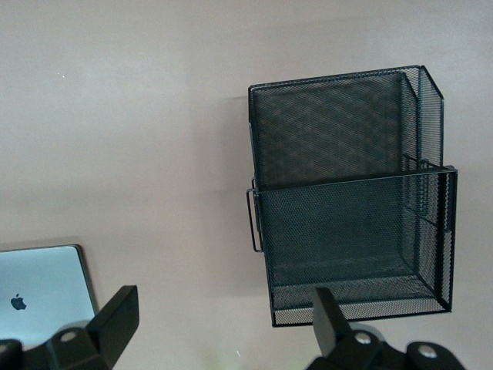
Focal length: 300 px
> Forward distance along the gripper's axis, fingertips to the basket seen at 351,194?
~358 mm
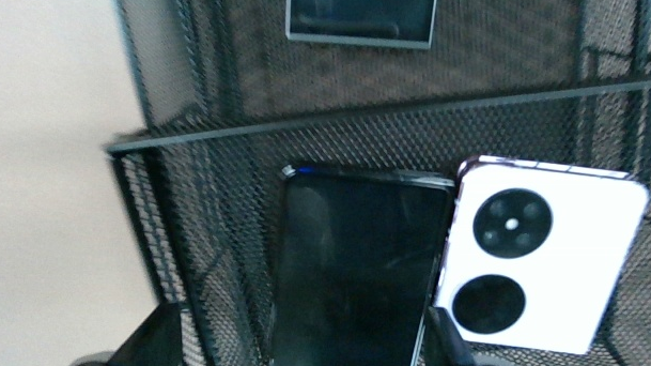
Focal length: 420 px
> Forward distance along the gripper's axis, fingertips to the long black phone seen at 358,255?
~27 mm
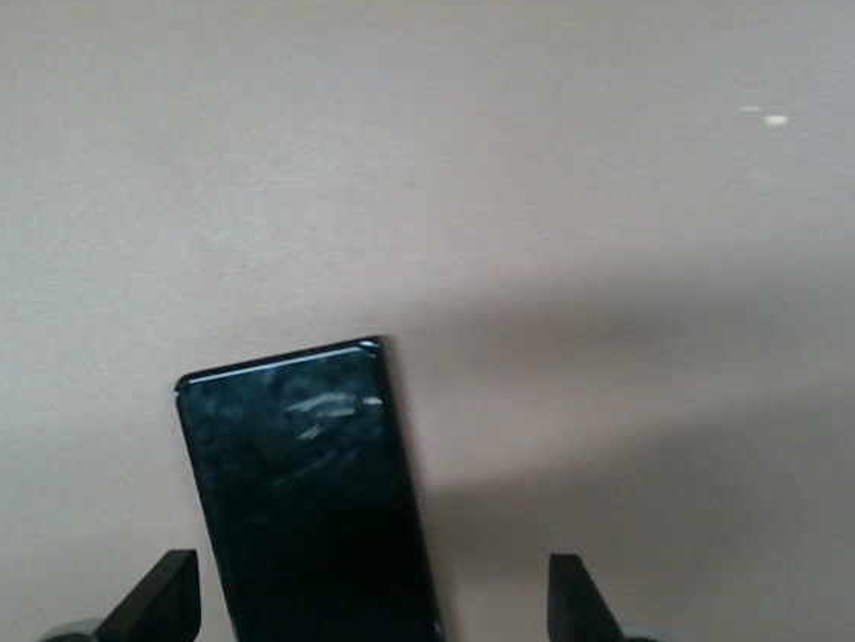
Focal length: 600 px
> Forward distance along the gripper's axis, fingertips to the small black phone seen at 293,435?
~39 mm
